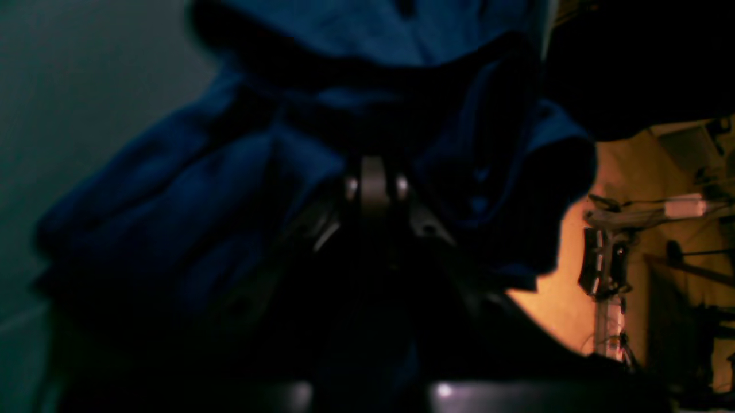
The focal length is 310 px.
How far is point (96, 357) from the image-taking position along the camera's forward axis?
10.7 centimetres

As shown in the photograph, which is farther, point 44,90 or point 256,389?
point 44,90

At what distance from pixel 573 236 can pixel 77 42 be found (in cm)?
189.9

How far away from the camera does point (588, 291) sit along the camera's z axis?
1609 mm

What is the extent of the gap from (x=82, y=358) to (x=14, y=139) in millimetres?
81

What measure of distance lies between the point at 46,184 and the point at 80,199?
0.092 ft

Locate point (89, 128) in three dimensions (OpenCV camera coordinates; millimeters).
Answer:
(-109, -31, 118)

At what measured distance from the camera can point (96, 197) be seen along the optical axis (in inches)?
3.81

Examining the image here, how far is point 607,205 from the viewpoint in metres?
1.829

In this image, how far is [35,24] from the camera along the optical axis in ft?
0.377

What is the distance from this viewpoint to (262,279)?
2.74 inches

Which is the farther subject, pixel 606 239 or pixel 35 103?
pixel 606 239

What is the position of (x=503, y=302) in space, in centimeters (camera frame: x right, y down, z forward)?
(2.7, 1.9, 6.4)

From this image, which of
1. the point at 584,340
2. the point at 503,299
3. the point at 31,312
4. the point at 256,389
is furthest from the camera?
the point at 584,340

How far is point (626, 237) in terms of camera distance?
5.588 ft

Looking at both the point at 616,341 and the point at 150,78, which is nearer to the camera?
the point at 150,78

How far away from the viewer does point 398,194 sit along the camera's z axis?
99 mm

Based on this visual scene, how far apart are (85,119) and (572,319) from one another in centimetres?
184.0

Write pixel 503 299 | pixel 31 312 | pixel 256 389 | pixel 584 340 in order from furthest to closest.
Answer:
1. pixel 584 340
2. pixel 31 312
3. pixel 503 299
4. pixel 256 389

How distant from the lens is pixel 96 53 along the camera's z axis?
123mm

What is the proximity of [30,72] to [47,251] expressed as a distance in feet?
0.224

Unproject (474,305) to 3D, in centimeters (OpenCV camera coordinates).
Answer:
(2.0, 1.9, 6.3)
